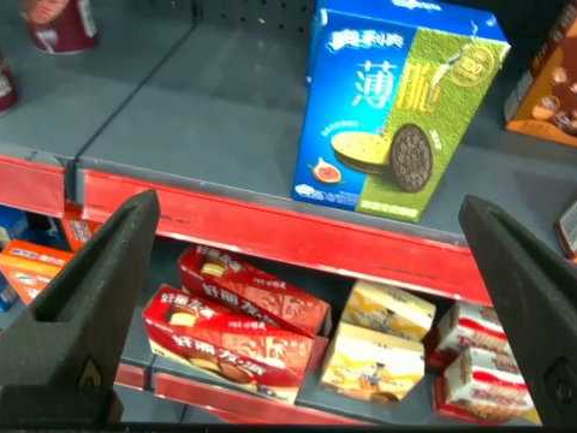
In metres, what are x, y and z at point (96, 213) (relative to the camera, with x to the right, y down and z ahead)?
(-0.144, -0.002, 0.292)

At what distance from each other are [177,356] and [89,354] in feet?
1.756

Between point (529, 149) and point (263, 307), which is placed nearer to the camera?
point (529, 149)

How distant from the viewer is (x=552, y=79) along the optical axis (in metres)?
0.324

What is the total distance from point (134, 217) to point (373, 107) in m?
0.151

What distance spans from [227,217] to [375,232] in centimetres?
10.1

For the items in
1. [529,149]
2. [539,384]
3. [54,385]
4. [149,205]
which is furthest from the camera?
[529,149]

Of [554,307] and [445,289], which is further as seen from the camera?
[445,289]

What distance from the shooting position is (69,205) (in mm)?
300

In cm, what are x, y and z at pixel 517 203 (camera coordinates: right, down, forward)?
(17.4, -0.9, 29.7)

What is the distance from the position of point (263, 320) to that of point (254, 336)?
40 mm

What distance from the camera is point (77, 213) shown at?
11.94 inches

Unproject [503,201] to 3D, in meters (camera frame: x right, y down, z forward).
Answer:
(0.162, -0.011, 0.296)

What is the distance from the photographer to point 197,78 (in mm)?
378

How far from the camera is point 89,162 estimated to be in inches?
11.41

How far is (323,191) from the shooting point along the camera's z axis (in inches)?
10.16

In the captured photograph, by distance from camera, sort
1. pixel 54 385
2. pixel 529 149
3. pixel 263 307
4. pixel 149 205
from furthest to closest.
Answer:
1. pixel 263 307
2. pixel 529 149
3. pixel 149 205
4. pixel 54 385

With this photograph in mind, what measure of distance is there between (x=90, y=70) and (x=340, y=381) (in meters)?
0.477

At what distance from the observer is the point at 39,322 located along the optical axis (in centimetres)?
7.2

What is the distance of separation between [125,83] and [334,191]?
0.781ft

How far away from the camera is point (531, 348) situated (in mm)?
88

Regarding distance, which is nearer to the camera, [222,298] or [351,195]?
[351,195]

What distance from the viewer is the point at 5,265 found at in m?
0.492
